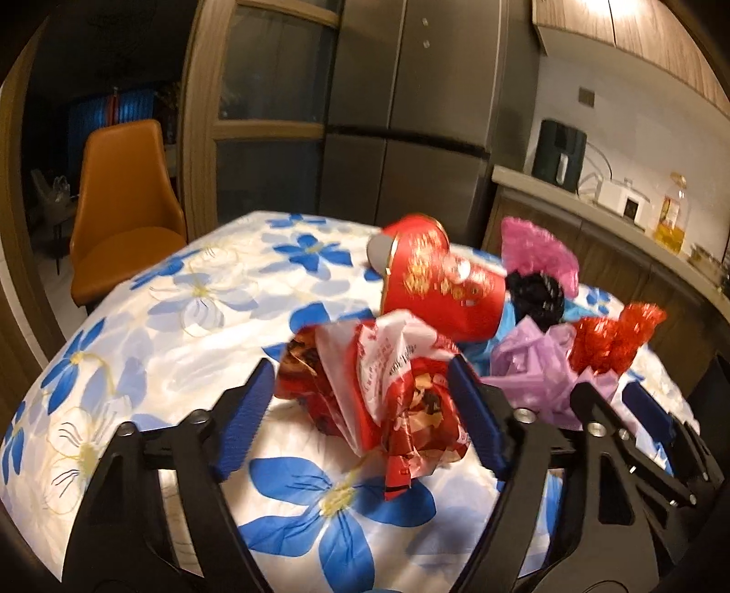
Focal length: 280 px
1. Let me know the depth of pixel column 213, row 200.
Its depth is about 904 mm.
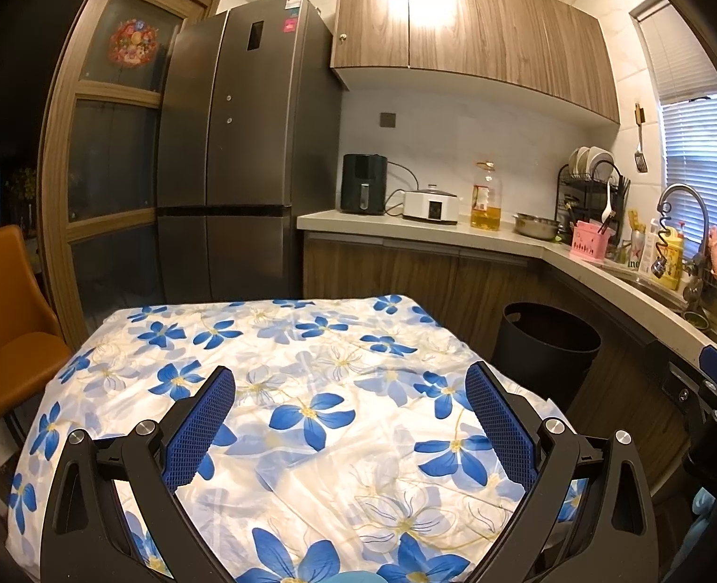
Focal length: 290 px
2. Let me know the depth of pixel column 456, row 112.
Its depth is about 1312 mm.
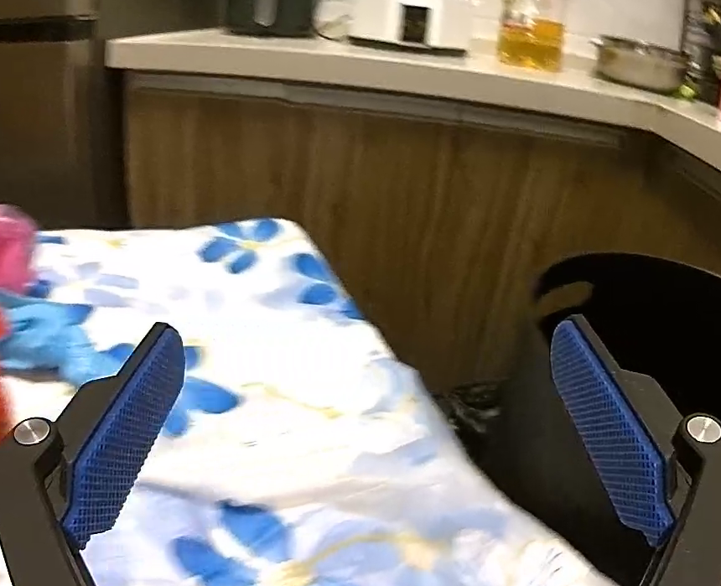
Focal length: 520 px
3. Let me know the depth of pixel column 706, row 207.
Its depth is about 601 mm.
